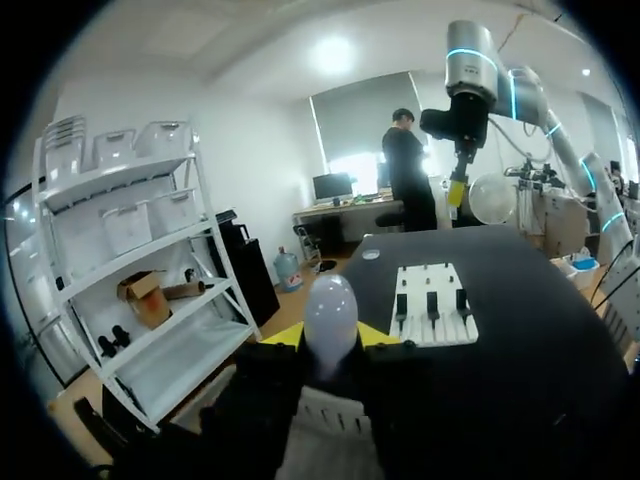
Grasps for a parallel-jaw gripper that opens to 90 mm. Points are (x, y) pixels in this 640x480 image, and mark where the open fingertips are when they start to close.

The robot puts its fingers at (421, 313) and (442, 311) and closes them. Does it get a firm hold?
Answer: Yes

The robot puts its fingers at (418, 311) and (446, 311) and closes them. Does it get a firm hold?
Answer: Yes

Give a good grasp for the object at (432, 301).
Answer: [[421, 314], [443, 312]]

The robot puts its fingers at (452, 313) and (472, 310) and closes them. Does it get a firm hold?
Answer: Yes

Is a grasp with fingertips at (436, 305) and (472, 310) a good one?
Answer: No

